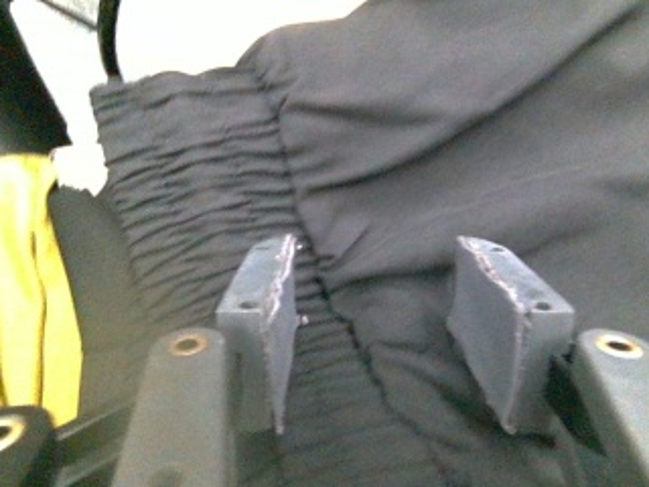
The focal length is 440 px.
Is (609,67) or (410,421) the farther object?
(609,67)

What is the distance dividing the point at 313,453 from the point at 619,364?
0.239ft

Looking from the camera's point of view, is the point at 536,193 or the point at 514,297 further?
the point at 536,193

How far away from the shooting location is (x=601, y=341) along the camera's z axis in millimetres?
67

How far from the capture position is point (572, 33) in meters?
0.175

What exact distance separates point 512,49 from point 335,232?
10.5 cm

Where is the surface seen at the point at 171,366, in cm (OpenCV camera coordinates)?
(-2.1, 1.7, 6.2)

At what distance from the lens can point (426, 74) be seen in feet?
0.588

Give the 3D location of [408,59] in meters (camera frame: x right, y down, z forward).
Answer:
(0.035, -0.077, 0.183)

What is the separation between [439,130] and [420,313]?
7.4 cm

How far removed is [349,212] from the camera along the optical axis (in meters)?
0.172

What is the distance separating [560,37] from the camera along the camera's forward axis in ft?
0.576

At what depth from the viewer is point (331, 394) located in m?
0.127

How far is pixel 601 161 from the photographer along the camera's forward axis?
0.163 m

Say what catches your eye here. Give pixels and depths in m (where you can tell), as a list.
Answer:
- cloth (518,132): 0.173 m
- gathered elastic waistband (181,171)

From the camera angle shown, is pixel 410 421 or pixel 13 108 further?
pixel 13 108

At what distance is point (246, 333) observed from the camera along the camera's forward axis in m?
0.073

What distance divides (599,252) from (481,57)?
0.296 ft
